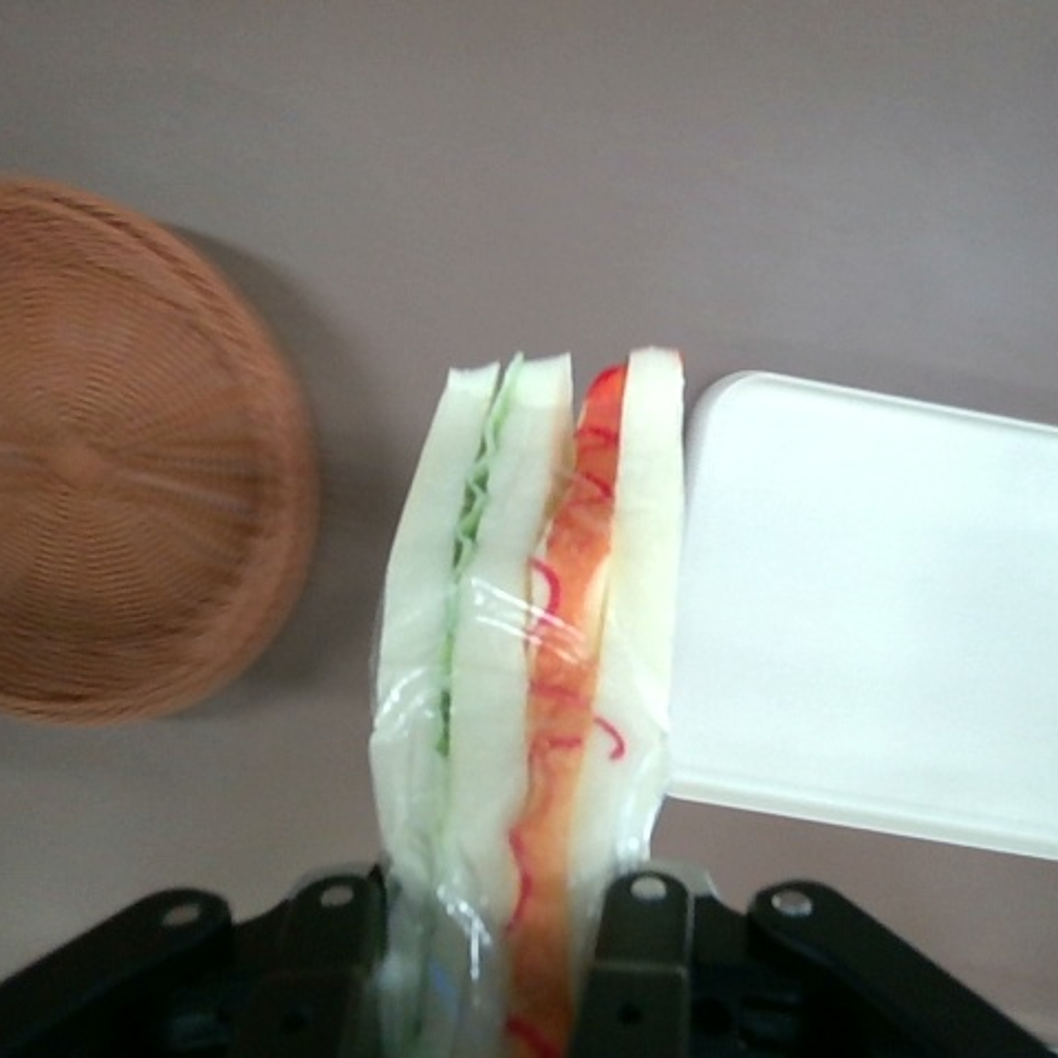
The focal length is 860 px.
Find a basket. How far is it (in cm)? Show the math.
Pixel: (113, 457)
Edges: (113, 206), (113, 721)
Span in pixels = 721 - 206 = 515 px
Real span ≈ 27.8 cm
Depth = focal length · real span / span in pixels = 860 · 27.8 / 515 = 46.4 cm
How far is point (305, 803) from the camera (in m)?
0.55
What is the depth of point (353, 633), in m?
0.53
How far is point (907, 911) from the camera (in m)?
0.56
